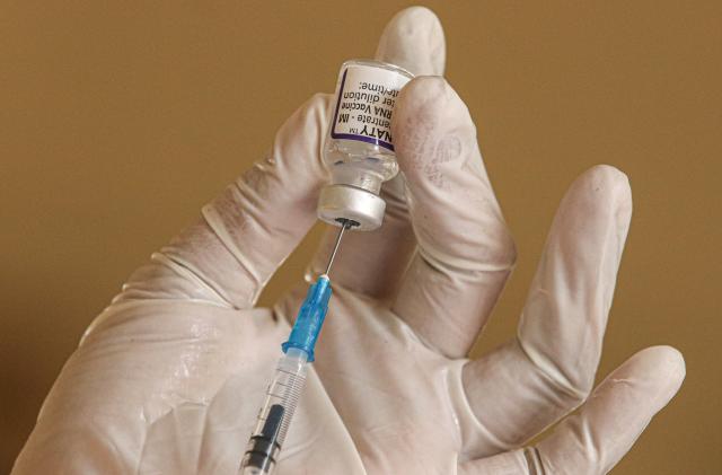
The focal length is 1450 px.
(1) At what distance from the camera does the vial label at (367, 104) appear?
A: 58.8cm
B: 31.0cm
Solution: B: 31.0cm
(2) From the camera, how far is the vaccine vial at (361, 143)?
A: 20.8cm
B: 31.3cm
Solution: B: 31.3cm
(3) camera to the spot at pixel (457, 331) longer than camera to the spot at pixel (505, 178)?
A: No
B: Yes
Solution: A: No
(4) What's the range from the camera to the spot at pixel (56, 352)?
A: 44.4cm
B: 69.1cm
Solution: A: 44.4cm
